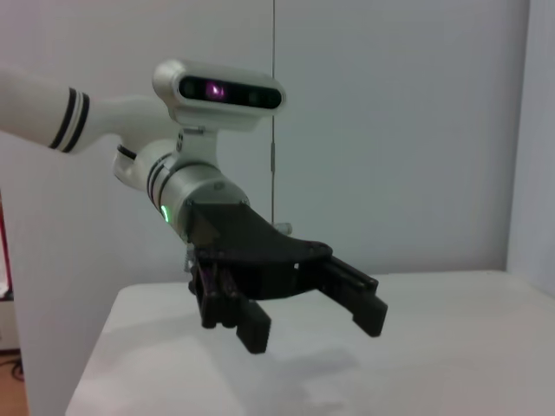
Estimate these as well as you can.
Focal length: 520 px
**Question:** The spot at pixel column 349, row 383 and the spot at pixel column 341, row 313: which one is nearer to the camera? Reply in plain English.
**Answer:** I'd say the spot at pixel column 349, row 383.

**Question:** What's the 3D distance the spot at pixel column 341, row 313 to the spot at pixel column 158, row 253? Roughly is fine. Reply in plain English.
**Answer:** Around 30 centimeters, point to point.

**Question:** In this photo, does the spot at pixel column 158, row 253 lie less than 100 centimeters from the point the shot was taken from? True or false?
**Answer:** True.

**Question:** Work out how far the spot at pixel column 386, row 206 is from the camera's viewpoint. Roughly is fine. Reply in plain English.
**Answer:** Looks like 81 centimeters.

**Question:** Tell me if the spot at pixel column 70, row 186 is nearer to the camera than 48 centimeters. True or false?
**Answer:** False.

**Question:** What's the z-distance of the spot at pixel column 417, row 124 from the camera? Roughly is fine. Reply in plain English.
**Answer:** I'd estimate 79 centimeters.

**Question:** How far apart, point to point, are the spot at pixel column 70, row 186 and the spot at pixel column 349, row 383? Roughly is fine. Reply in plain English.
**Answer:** Just about 49 centimeters.

